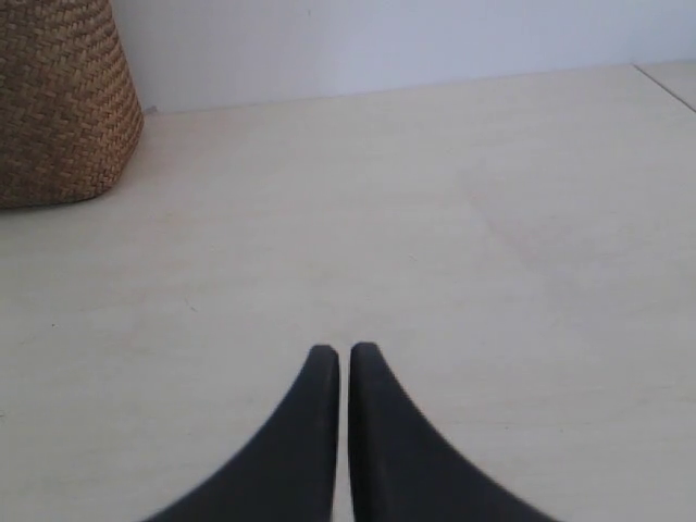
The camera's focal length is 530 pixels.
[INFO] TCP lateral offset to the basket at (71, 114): Left by 233mm
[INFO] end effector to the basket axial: 377mm
